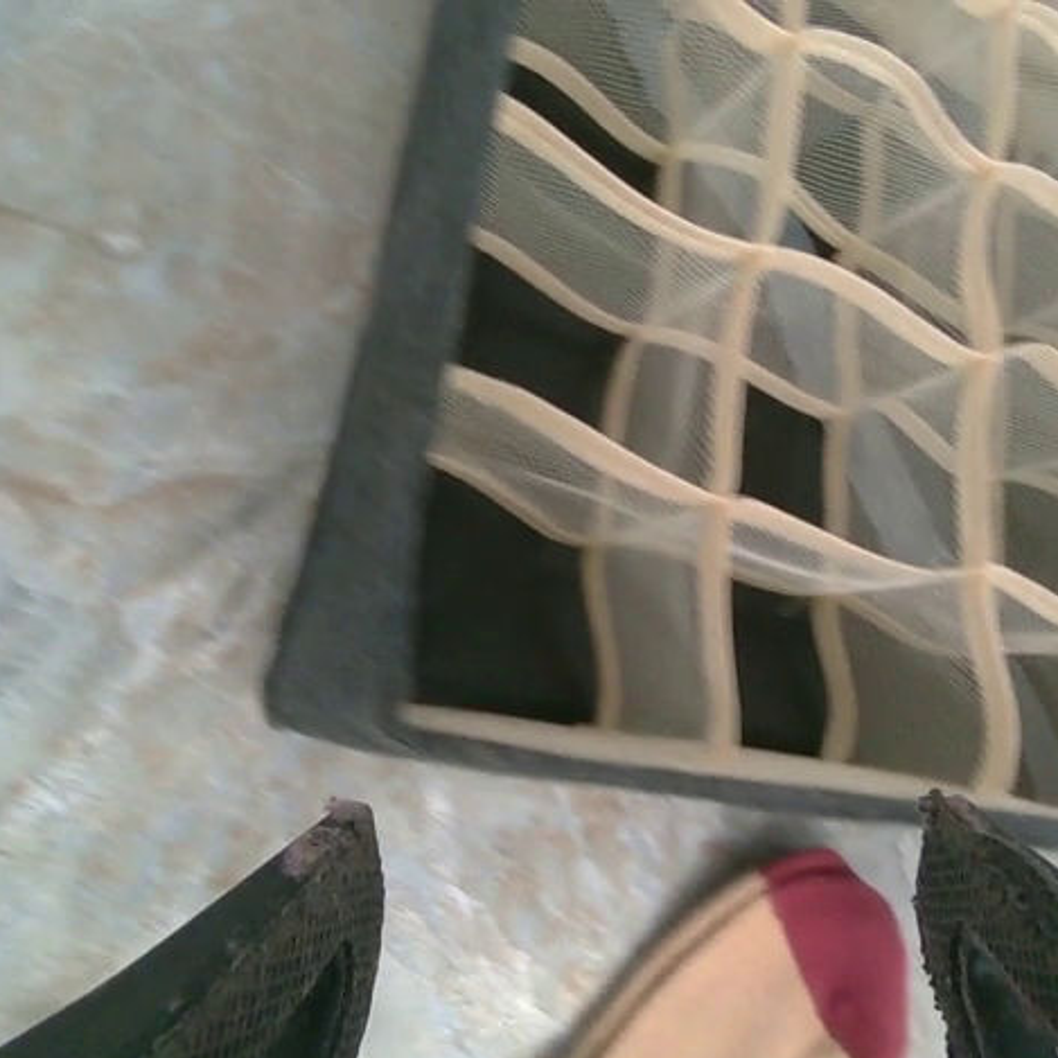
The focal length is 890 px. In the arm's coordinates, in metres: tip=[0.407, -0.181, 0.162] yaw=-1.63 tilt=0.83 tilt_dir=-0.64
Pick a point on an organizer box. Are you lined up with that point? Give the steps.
Organizer box: at (375, 567)
Going straight down, the gripper lands at: (339, 774)
Gap right in the image: about -0.015 m, after correcting for the viewing angle (in raw pixels, the point is right of the landing spot)
Gap up in the image: about 0.039 m
Image right, in the arm's axes = (cos(yaw), sin(yaw)) = (cos(-1.63), sin(-1.63)) = (-0.059, -0.998)
Image up, in the arm's axes = (-sin(yaw), cos(yaw)) = (0.998, -0.059)
Move = gap right * image right + gap up * image up = -0.015 * (-0.059, -0.998) + 0.039 * (0.998, -0.059) = (0.040, 0.013) m
New position = tip + move = (0.407, -0.181) + (0.040, 0.013) = (0.447, -0.168) m
Distance to move = sqrt(0.040^2 + 0.013^2) = 0.042 m
Lined up (within 0.02 m)? 0.042 >= 0.02, so no
